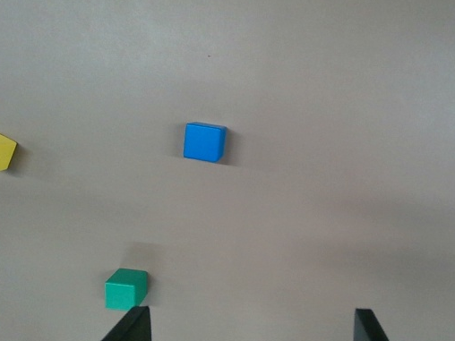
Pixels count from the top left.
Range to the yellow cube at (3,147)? 519 mm
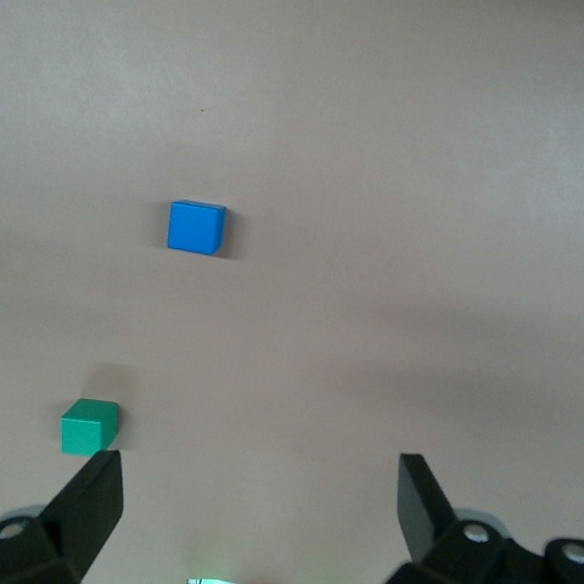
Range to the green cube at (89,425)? 554 mm
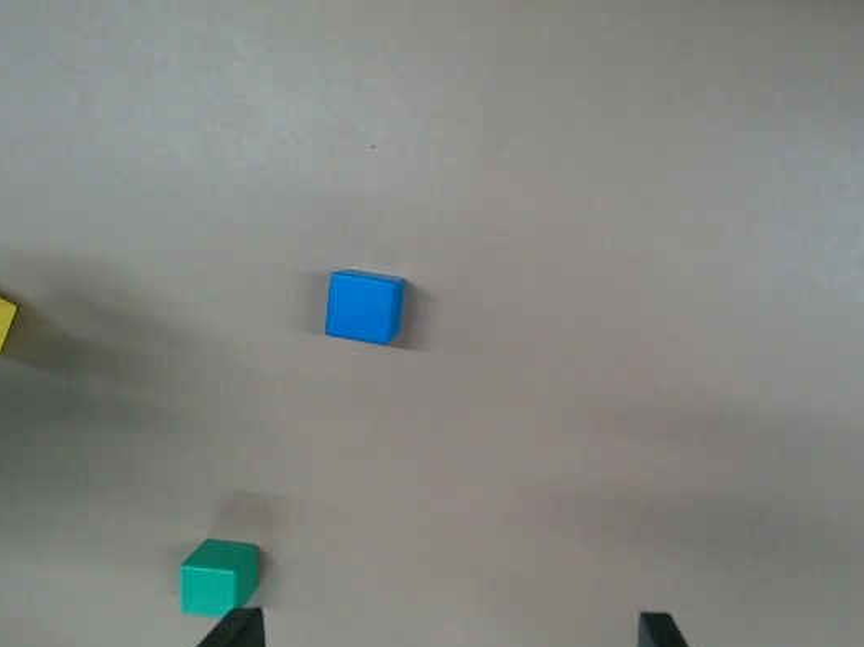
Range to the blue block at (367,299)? 484 mm
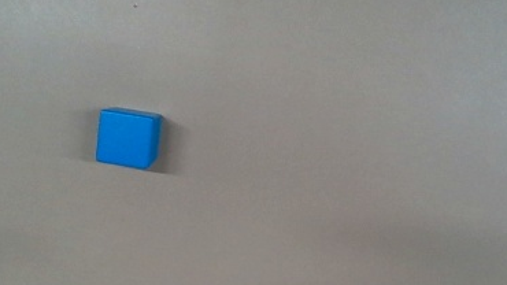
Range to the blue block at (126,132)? 487 mm
